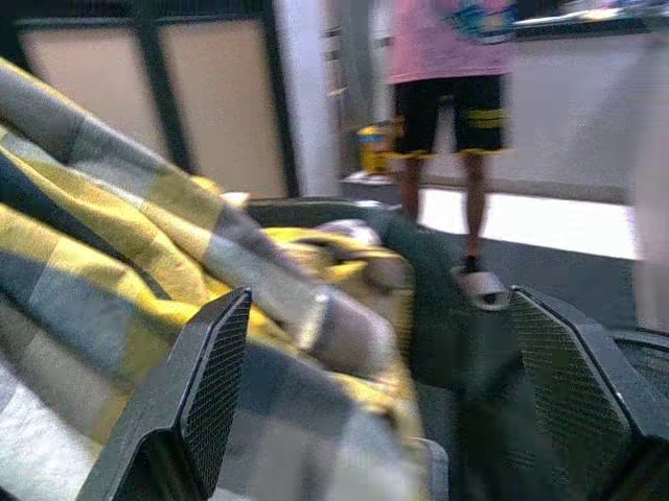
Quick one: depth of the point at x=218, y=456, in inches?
~3.3 in
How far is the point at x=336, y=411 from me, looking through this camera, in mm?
~177 mm
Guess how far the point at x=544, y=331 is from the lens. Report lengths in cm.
~9.6 cm
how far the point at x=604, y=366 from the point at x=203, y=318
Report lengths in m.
~0.079 m
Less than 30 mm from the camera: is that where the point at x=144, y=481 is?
No
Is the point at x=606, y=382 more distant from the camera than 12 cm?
No
